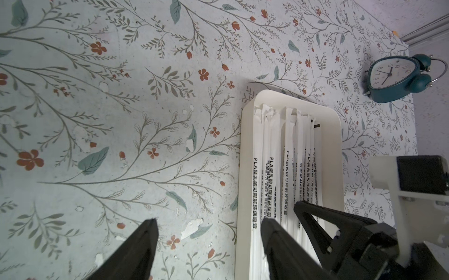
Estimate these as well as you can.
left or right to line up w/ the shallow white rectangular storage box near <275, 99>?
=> right
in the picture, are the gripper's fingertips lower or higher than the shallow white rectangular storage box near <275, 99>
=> lower
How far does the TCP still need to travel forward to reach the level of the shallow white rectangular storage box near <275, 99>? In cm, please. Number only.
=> 17.0
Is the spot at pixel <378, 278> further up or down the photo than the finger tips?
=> down
